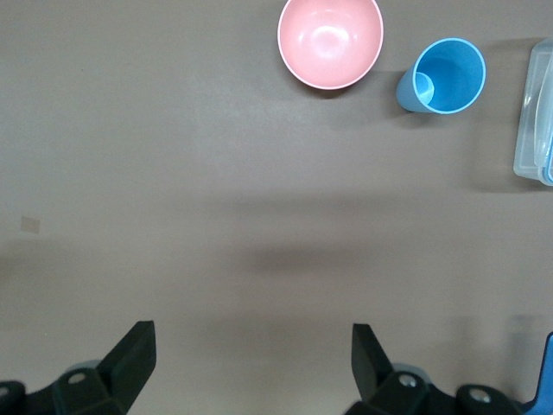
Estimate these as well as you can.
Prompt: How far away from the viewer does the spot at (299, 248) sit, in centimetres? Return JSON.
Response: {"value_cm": 52.9}

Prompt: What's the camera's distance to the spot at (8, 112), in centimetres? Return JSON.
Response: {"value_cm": 50.3}

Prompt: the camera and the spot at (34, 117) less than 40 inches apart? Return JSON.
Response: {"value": true}

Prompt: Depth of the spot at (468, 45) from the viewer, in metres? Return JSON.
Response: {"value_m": 0.372}

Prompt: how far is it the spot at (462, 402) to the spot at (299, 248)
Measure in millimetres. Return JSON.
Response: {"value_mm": 436}

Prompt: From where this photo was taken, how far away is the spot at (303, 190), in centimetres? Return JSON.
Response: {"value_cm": 51.3}

